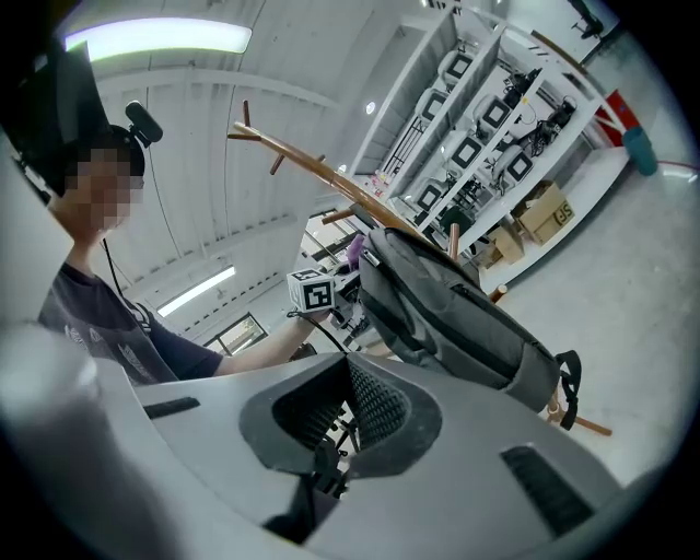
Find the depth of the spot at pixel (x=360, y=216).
0.31 m
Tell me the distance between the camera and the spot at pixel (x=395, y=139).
1.49 m
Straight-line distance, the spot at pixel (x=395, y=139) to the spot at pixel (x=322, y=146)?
1.22 m
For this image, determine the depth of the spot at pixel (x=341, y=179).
0.32 m
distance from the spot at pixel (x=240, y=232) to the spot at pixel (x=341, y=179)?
2.56 m
